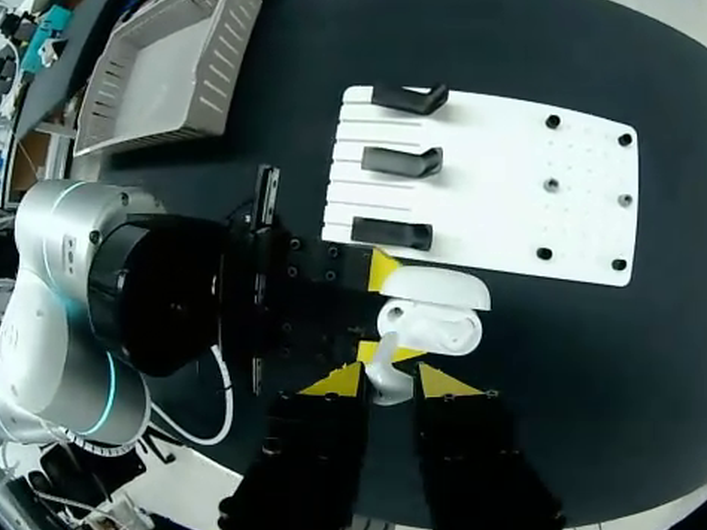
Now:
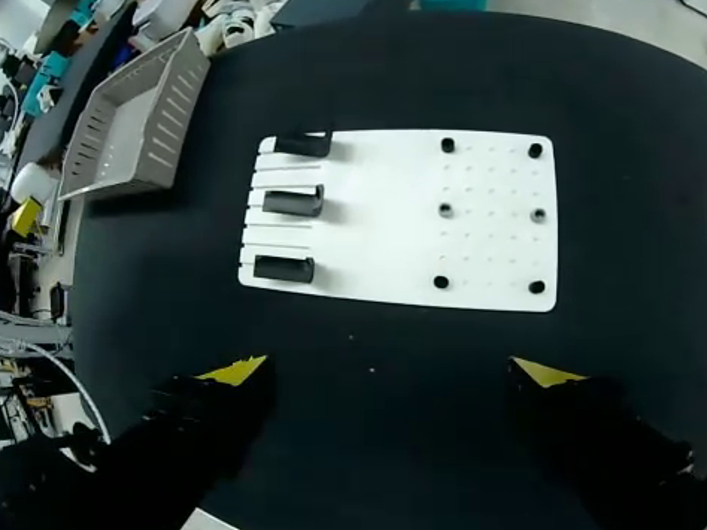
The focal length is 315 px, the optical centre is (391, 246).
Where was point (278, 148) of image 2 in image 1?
[373, 99]
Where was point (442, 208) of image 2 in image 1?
[548, 183]
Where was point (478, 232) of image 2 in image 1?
[576, 209]
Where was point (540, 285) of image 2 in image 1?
[623, 264]
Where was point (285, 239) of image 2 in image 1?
[382, 199]
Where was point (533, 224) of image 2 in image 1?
[619, 207]
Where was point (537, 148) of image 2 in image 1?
[627, 138]
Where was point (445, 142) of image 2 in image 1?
[551, 118]
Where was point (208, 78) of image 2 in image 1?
[259, 17]
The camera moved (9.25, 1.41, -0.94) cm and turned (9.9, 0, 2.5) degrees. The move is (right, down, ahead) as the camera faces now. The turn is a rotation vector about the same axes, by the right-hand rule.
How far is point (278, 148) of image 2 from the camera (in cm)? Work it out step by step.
Match in image 1: (373, 99)
Lens distortion: too large to triangulate
Depth by eye ≈ 27.9 cm
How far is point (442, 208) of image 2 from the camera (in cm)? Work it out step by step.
Match in image 1: (548, 183)
Lens distortion: too large to triangulate
Depth by eye ≈ 26.2 cm
